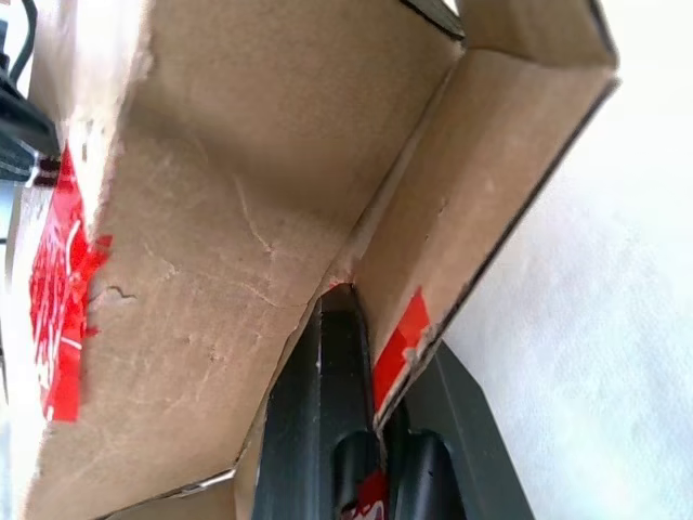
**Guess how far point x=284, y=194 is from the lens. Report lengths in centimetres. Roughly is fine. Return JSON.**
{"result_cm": 7}

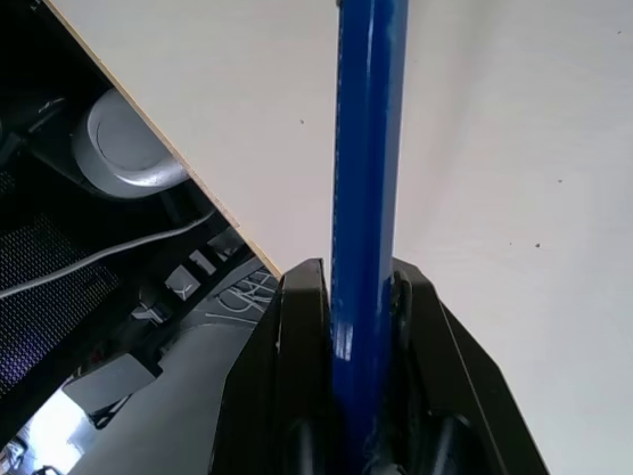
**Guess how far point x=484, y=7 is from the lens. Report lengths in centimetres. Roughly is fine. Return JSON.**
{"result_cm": 14}

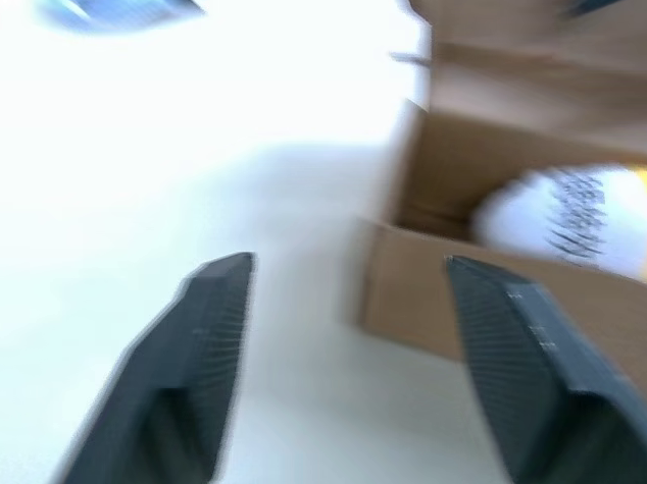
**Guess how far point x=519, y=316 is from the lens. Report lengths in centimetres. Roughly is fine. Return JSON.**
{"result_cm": 7}

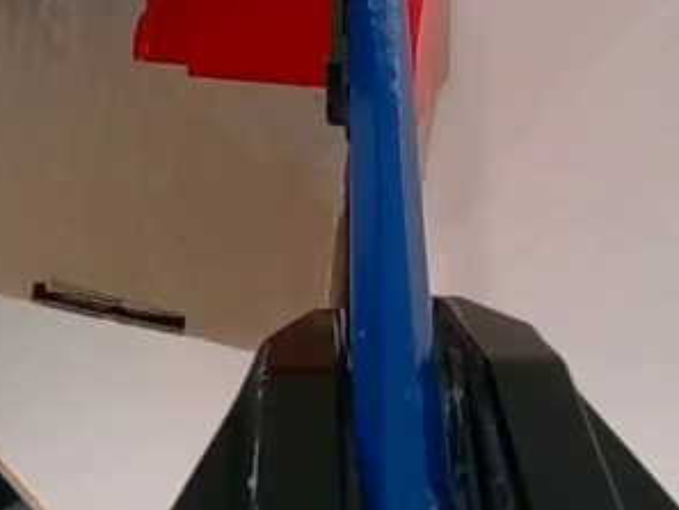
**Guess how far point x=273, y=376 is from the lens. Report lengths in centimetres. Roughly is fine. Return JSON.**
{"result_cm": 7}

